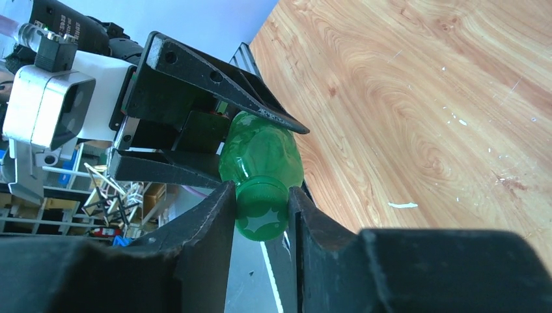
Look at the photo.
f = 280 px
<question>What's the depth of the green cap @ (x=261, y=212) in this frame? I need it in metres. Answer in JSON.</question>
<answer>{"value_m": 0.141}</answer>
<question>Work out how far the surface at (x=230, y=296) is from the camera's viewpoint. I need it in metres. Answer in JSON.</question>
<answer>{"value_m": 0.515}</answer>
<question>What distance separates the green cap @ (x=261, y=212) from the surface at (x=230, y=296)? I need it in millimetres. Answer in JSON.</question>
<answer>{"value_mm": 447}</answer>
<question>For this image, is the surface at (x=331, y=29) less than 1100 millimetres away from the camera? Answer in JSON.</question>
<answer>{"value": true}</answer>
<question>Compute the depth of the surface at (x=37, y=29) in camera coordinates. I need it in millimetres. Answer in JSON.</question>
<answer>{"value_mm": 145}</answer>
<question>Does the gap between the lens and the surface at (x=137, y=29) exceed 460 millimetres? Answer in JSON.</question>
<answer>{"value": true}</answer>
